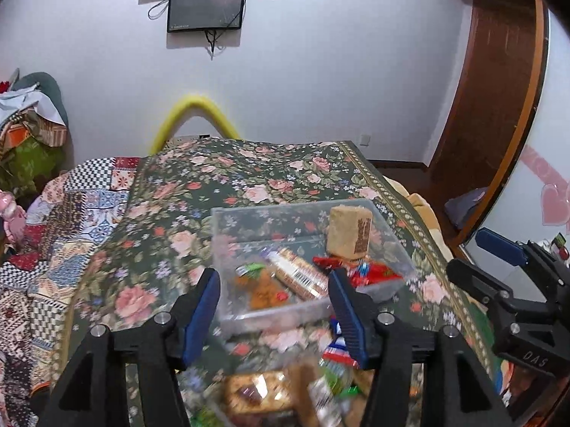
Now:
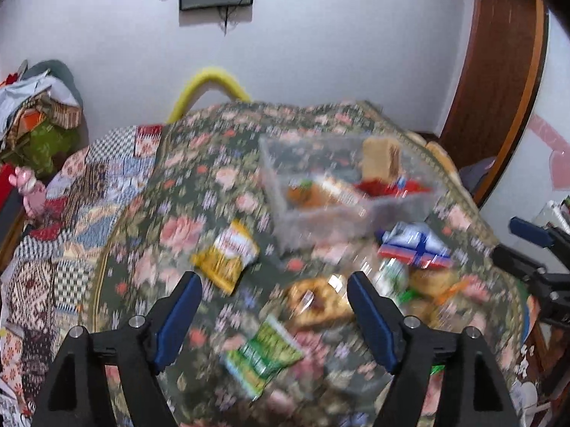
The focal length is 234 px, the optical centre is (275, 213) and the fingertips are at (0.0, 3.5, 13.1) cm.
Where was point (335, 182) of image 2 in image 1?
[294, 258]
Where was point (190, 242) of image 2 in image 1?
[143, 314]
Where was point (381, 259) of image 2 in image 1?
[326, 360]
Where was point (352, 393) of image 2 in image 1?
out of view
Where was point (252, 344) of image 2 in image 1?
[194, 421]
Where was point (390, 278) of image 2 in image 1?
[329, 385]
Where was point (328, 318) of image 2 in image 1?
[264, 410]
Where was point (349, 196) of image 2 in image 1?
[305, 278]
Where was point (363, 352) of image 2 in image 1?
out of view
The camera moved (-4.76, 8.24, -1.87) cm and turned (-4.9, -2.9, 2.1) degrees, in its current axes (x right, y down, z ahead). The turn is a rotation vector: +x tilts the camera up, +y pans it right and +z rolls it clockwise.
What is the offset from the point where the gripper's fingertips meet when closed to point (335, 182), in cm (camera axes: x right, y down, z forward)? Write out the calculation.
Match in image 1: (294, 258)
Lens distortion: small
Without the rotation = (294, 258) rotated by (4.9, 2.9, -2.1) degrees = (307, 237)
Shift in y = 237 − 182 = 55 px
Pixels from centre = 237 − 213 = 24 px
Depth = (focal length × move down − pixels from centre × move ahead) / shift = (234 × 8.24 − 24 × (-1.87)) / 55 = (1928.16 − (-44.88)) / 55 = 1973.04 / 55 = 35.9 cm
Right of the camera ≈ 9.5 cm
Down from the camera ≈ -4.9 cm
Offset = (right, down, depth) − fingertips = (9.5, -4.9, 35.9) − (0.0, 3.5, 13.1) = (9.5, -8.4, 22.8) cm
Is that point where the fingertips would close? no
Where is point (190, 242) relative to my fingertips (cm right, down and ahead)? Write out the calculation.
Match in image 1: (143, 314)
Lens distortion: too large to triangulate
Estimated depth ≈ 29.8 cm
Right of the camera ≈ -11.5 cm
Down from the camera ≈ 4.0 cm
Offset = (right, down, depth) − fingertips = (-11.5, 4.0, 29.8) − (0.0, 3.5, 13.1) = (-11.5, 0.5, 16.7) cm
Is that point where the fingertips would close? no
